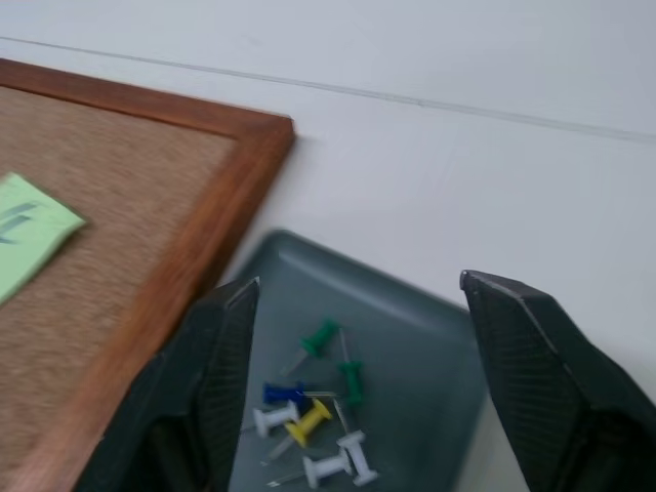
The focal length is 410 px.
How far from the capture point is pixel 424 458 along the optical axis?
0.389 ft

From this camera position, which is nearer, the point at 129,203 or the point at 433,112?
the point at 129,203

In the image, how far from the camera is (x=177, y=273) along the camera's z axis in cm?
14.4

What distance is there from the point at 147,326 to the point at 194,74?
157mm

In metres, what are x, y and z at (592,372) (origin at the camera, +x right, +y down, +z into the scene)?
(0.041, 0.019, 0.061)

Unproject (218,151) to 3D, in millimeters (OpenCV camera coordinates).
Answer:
(-46, -42, 179)

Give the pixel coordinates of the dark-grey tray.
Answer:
[431, 359]

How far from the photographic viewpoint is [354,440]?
0.121 meters

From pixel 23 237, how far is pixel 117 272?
0.047 meters

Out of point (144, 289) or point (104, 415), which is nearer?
point (104, 415)

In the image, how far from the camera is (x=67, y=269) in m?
0.153

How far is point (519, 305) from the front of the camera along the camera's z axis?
7.5 centimetres

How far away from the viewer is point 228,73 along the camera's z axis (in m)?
0.228

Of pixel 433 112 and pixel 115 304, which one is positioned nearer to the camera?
pixel 115 304

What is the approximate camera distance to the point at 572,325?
0.069m

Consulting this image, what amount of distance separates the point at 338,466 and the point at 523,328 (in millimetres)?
73

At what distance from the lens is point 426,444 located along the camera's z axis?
0.121 metres

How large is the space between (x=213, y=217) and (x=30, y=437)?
9.1 cm
